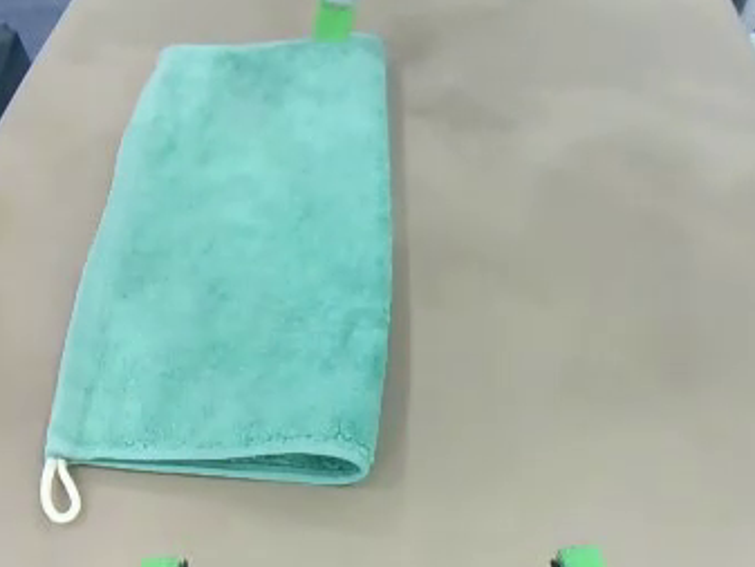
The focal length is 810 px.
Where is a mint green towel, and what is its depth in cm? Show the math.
Location: (227, 341)
Opposite edges: (81, 279), (390, 279)
Apparent size = 390 - 81 = 309 px
True size: about 17.8 cm
Depth = focal length * true size / apparent size = 810 * 17.8 / 309 = 46.7 cm
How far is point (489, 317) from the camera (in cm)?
45.4
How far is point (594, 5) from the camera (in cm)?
65.0
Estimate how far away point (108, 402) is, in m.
0.406
